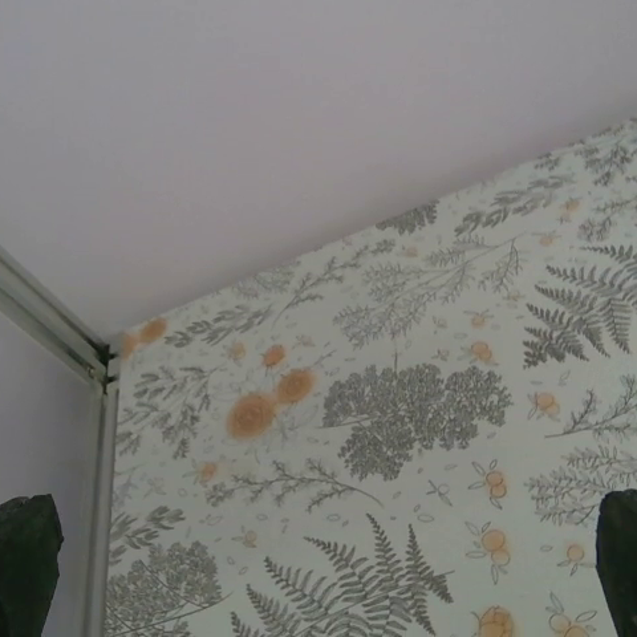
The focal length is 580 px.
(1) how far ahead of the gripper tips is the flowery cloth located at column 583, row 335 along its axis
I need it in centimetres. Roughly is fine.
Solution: About 27 cm along the axis.
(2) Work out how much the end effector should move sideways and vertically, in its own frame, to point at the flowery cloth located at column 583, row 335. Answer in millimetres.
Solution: Go 175 mm right and 102 mm down.
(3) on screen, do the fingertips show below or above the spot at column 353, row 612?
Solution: The fingertips appear above the spot at column 353, row 612 in the photo.
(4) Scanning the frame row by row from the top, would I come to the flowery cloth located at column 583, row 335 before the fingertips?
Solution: Yes.
